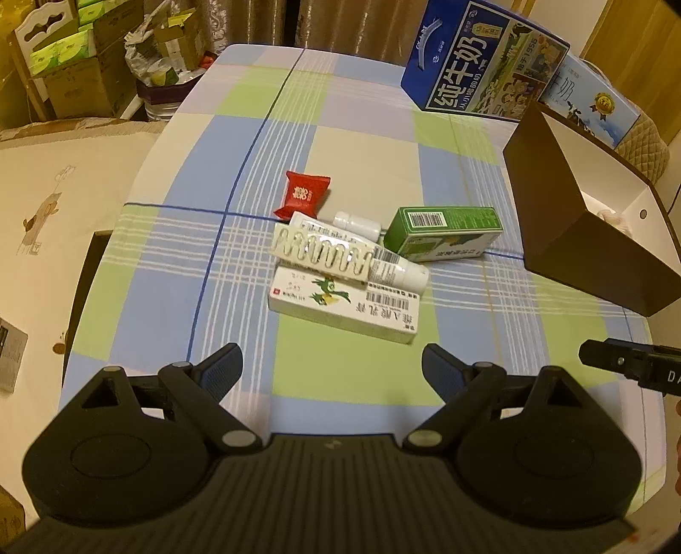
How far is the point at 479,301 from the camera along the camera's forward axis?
315mm

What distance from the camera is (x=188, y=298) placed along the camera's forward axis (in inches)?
10.44

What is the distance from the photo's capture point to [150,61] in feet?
2.460

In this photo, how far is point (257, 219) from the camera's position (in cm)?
32.0

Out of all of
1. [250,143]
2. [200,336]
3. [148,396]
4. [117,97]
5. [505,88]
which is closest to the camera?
[148,396]

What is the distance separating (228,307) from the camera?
268 mm

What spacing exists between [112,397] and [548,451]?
116 millimetres

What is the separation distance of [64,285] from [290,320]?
1.901 ft

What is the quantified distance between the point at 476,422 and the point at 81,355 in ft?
1.004

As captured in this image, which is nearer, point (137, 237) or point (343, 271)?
point (343, 271)

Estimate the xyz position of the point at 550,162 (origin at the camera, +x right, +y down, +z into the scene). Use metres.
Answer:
(0.278, -0.138, 0.319)

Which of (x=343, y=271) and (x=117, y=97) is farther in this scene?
(x=117, y=97)

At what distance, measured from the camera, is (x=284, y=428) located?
0.735ft

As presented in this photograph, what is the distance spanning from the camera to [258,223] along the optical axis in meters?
0.318

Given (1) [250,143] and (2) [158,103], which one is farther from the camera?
(2) [158,103]

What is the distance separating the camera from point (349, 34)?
1195 mm

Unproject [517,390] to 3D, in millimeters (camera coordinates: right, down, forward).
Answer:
(58, 38, 83)

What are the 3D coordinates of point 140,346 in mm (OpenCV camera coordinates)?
(-167, 65, 234)

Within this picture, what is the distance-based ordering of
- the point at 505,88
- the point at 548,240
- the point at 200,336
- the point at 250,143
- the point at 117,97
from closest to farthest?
the point at 200,336
the point at 548,240
the point at 250,143
the point at 505,88
the point at 117,97

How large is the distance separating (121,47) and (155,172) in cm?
87.1

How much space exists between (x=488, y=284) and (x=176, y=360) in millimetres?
326

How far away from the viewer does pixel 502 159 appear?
45.7cm

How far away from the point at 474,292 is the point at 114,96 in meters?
1.185
